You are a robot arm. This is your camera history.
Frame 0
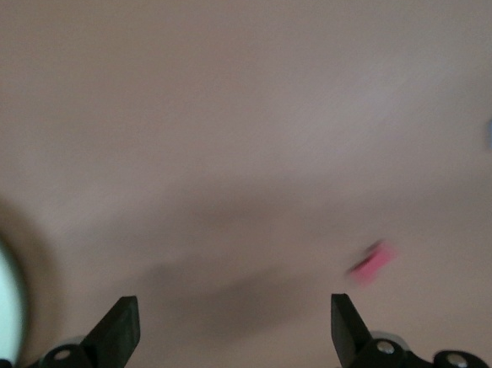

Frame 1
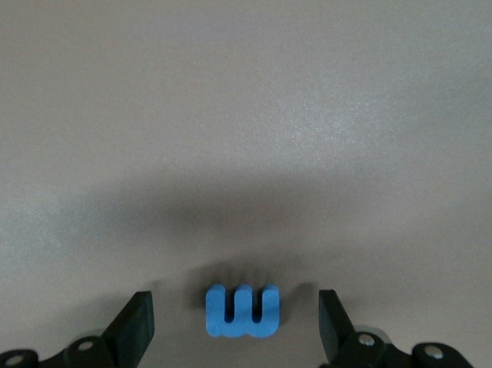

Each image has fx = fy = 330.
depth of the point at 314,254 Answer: ~0.165 metres
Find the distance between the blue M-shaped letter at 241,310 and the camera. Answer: ~0.161 metres
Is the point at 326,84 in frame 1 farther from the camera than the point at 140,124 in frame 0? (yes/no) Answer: no
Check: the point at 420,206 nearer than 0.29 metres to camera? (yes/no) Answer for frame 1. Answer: yes
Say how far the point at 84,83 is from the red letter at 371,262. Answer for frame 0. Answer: ~0.268 metres
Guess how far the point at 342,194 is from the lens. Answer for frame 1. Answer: ~0.163 metres
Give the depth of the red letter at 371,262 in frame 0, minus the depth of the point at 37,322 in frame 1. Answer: 0.072 metres
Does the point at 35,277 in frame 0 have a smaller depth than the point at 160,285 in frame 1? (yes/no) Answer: no
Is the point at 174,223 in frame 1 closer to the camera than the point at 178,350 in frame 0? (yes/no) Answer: yes
